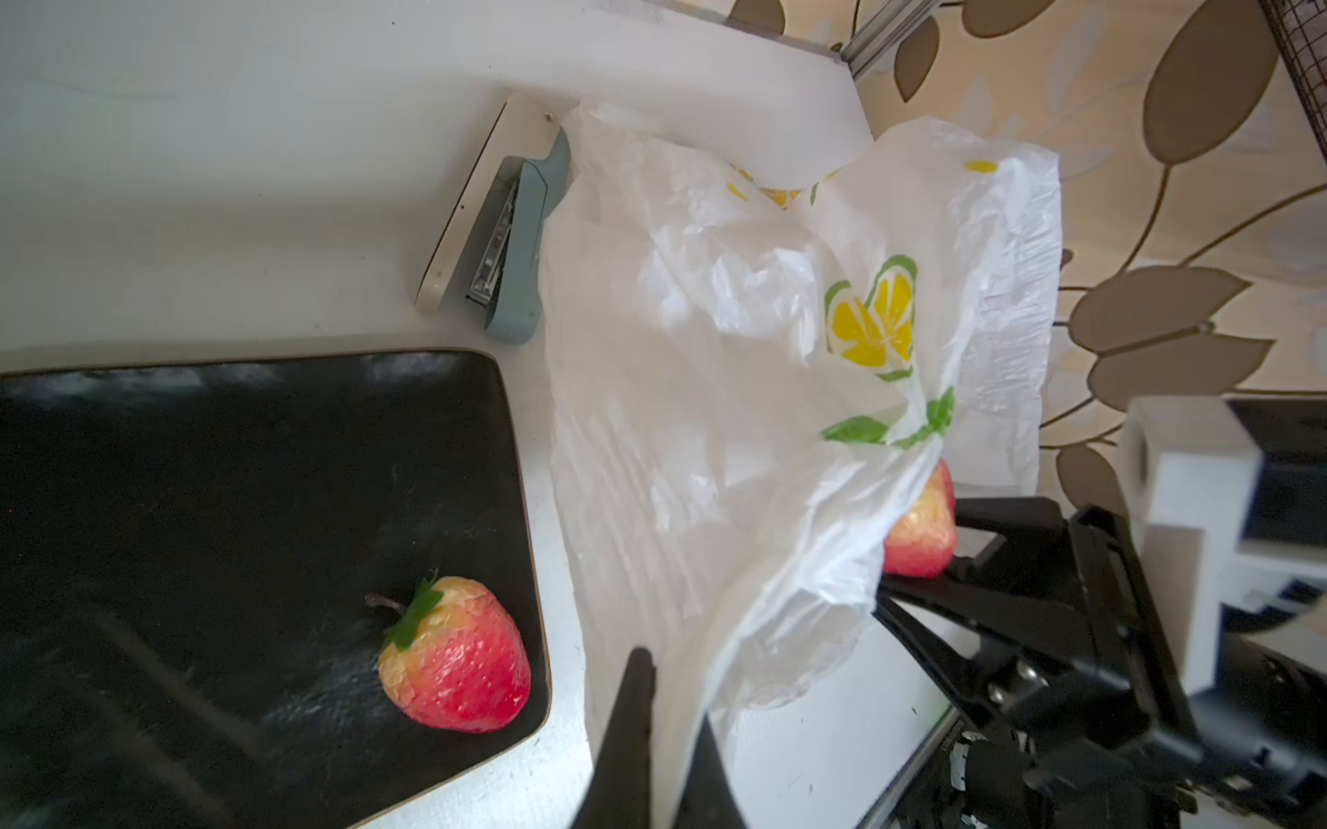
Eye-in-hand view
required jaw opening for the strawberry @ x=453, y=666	7.1 cm
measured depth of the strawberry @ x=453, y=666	20.3 cm
